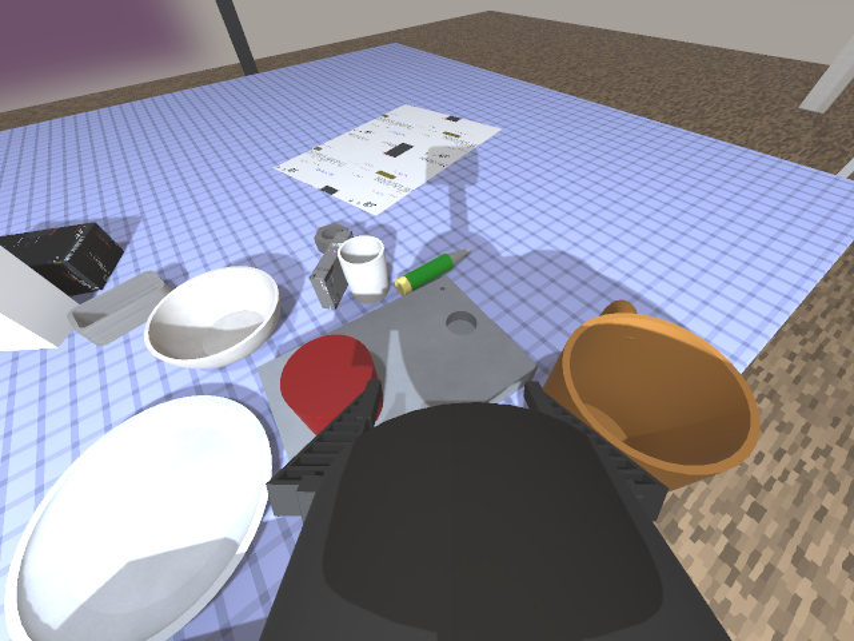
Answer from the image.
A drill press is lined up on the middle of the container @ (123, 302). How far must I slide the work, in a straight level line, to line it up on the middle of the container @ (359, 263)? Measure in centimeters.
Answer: 22.0
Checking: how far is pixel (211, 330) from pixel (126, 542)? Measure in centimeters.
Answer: 15.2
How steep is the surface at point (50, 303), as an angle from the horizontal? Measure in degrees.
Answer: 90
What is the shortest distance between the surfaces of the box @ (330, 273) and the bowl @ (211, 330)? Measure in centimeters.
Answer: 2.6
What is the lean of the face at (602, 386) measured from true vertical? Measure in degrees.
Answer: 0
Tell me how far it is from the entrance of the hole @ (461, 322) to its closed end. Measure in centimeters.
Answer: 1.2
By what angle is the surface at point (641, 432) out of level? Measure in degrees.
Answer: 90
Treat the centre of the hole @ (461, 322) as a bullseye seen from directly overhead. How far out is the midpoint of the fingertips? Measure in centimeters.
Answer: 8.9
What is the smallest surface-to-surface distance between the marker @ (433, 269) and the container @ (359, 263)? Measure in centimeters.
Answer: 0.6
